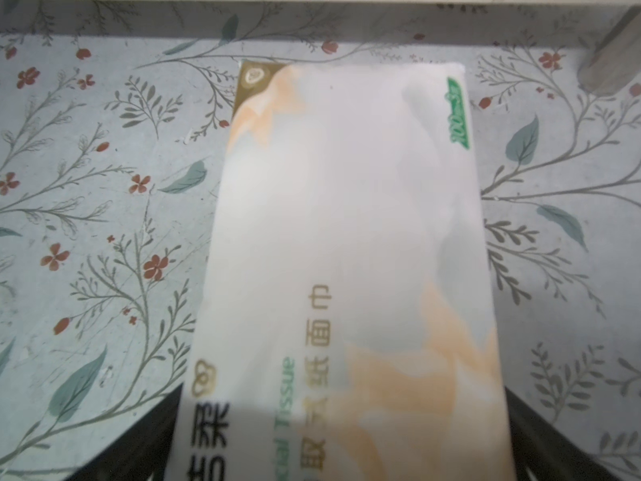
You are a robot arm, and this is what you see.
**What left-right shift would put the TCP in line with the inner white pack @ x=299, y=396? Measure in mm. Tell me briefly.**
Roughly 10 mm left for the inner white pack @ x=299, y=396.

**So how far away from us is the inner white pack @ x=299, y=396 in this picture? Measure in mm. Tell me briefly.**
Roughly 62 mm from the viewpoint.

